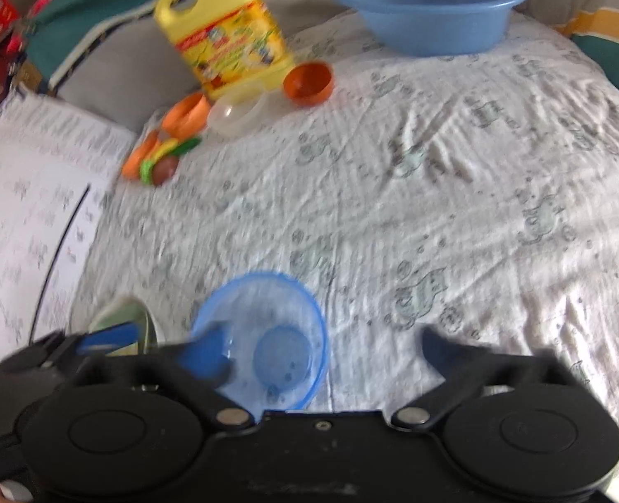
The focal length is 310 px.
[INFO] the point at 281,390 distance from viewpoint: 21.0 cm
[INFO] direct distance the tall yellow plastic detergent jug at pixel 223,41–the point at 263,323: 38.2 cm
[INFO] distance camera to the tall yellow plastic detergent jug at pixel 223,41: 35.0 cm
[INFO] the point at 346,392 z-depth: 19.0 cm
